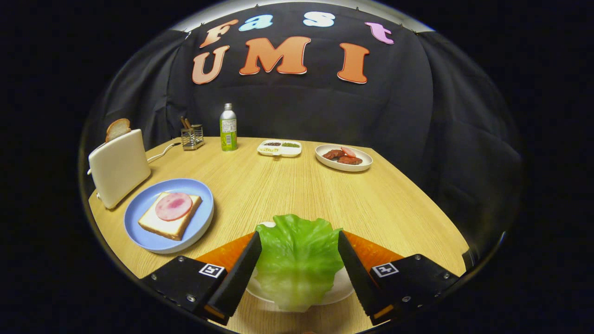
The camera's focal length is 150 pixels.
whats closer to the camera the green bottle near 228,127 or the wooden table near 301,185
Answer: Should be the wooden table.
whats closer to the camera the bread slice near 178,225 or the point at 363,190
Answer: Should be the bread slice near 178,225.
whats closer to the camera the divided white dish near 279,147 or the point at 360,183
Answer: Should be the point at 360,183.
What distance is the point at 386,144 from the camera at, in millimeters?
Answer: It's roughly 766 mm from the lens.
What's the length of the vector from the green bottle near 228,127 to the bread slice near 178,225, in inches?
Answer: It's about 17.5 in.
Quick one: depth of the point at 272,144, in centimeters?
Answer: 60.9 cm, roughly.
